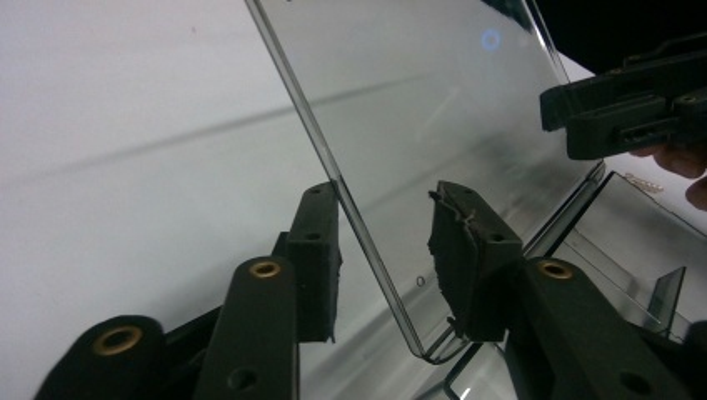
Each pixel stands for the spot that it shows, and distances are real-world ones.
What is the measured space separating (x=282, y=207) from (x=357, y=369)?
0.080m

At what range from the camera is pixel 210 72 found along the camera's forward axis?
22.8 centimetres

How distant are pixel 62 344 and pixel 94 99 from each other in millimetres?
127

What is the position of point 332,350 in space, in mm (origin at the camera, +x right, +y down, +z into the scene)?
(-8, 57, 136)

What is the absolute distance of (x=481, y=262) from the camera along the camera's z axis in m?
0.075

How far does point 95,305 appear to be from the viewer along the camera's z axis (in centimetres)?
12.2

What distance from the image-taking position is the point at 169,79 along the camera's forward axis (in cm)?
21.1

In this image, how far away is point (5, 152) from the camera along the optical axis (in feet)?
0.492

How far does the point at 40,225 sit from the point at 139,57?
4.98 inches

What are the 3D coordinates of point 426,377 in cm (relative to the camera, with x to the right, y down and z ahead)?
(2.8, 6.9, 14.0)

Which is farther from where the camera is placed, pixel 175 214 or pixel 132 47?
pixel 132 47

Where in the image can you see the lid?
(434, 100)

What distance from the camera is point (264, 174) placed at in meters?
0.184

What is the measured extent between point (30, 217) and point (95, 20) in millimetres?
158

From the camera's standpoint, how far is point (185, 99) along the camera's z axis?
0.205m

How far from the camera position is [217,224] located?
0.157 m

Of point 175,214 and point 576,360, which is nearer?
point 576,360

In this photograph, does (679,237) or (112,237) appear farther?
(679,237)
